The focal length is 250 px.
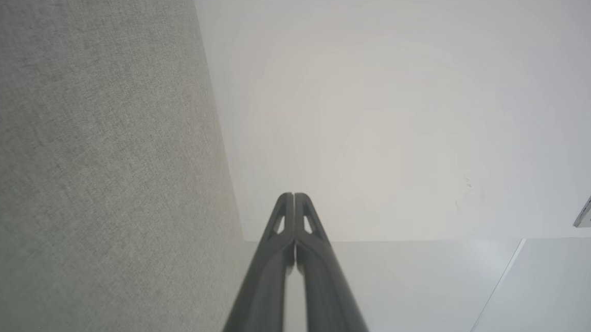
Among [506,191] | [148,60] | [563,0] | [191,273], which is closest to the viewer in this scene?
[148,60]

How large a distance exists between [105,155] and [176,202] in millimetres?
103

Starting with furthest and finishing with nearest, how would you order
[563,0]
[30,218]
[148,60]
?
[563,0]
[148,60]
[30,218]

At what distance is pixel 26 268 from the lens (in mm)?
123

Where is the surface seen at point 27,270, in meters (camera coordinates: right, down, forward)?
(-0.138, 0.054, 0.123)

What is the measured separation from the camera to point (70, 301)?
0.146 m

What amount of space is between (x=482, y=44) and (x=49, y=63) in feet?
2.037

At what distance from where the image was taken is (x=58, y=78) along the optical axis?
0.139 m

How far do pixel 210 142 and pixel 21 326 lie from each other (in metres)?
0.277

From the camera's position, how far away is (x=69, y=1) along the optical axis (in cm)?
14.4

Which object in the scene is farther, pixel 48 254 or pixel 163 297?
pixel 163 297

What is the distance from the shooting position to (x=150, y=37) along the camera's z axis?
22.8cm

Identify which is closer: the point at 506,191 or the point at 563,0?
the point at 563,0

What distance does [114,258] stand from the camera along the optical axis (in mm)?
180

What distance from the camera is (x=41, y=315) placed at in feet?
0.424

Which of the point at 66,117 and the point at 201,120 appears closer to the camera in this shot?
the point at 66,117

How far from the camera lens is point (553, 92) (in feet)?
1.604

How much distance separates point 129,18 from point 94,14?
0.130ft

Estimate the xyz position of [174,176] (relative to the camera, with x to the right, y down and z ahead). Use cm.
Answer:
(-12.6, 1.1, 26.0)

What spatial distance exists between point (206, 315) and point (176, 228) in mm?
149

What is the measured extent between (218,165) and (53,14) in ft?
0.928

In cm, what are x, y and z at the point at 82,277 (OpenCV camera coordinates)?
(-13.4, 7.1, 15.5)

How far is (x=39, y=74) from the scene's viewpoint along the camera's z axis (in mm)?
128
